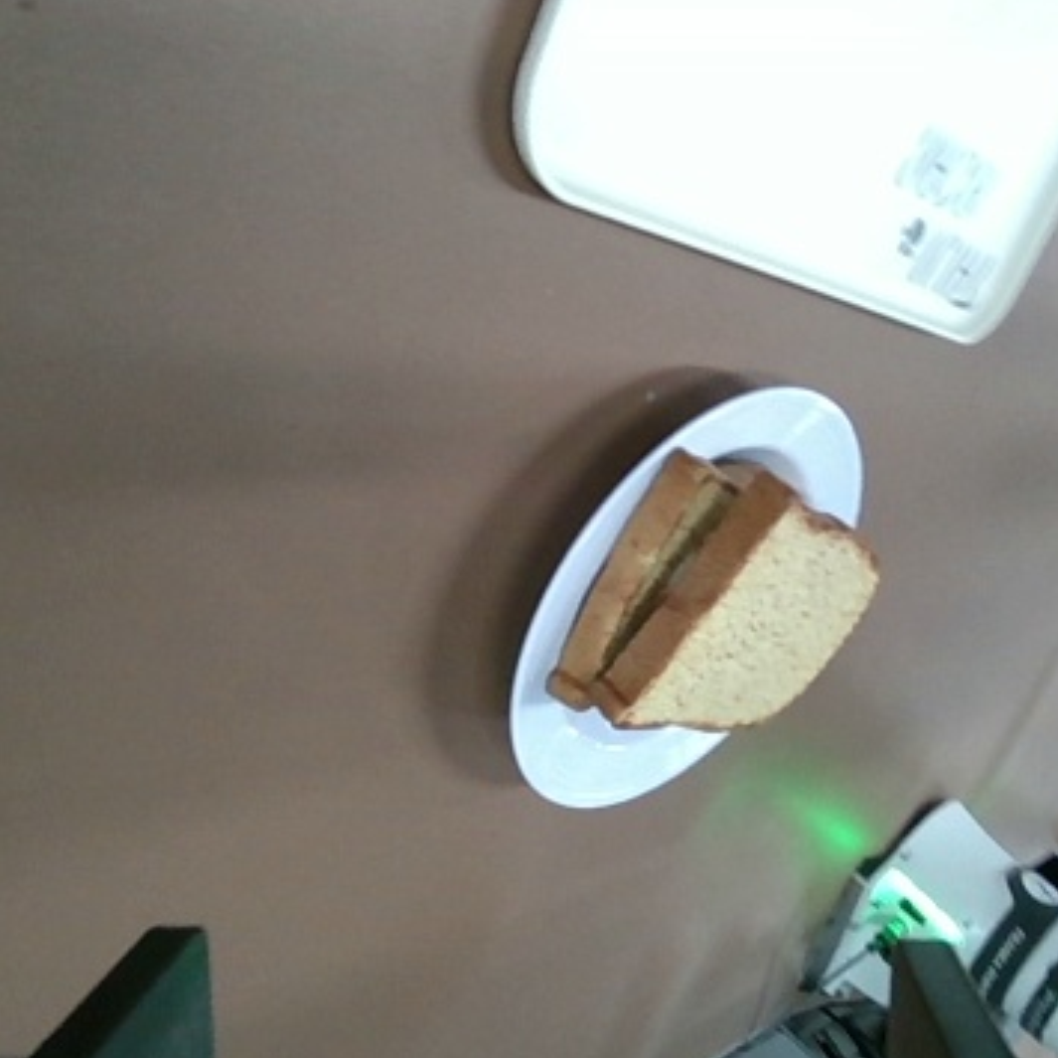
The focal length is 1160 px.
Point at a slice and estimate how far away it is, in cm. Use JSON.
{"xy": [776, 588], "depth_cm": 47.2}
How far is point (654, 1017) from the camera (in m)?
0.844
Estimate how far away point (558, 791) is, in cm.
52.0
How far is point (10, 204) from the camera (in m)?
0.273
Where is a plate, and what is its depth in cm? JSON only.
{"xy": [576, 761], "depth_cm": 52.2}
